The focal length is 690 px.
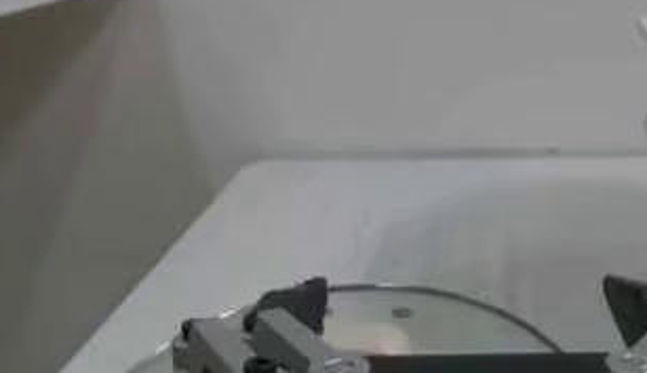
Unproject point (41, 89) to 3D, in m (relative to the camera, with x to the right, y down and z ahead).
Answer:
(-0.303, -0.108, 0.803)

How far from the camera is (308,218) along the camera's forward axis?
62.1cm

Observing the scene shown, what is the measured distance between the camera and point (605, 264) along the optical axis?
49.3 centimetres

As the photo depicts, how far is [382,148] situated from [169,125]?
235 mm

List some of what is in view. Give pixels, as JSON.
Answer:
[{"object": "glass lid", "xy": [386, 323]}]

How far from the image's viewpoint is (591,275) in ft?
1.59

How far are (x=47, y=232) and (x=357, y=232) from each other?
1.500 ft

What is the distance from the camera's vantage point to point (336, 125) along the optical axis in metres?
0.74

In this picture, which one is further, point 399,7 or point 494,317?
point 399,7

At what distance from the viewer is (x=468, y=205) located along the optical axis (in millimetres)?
610

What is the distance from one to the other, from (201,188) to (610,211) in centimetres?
44.9

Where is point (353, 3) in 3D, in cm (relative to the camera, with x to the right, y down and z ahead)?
(3.0, -18.2, 68.0)

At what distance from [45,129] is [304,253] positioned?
407 millimetres

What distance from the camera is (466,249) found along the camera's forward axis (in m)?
0.54

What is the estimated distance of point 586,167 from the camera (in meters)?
0.65

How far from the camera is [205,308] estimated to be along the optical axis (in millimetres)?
510

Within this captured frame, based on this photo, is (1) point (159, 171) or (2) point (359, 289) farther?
(1) point (159, 171)

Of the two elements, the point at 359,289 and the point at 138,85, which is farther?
the point at 138,85
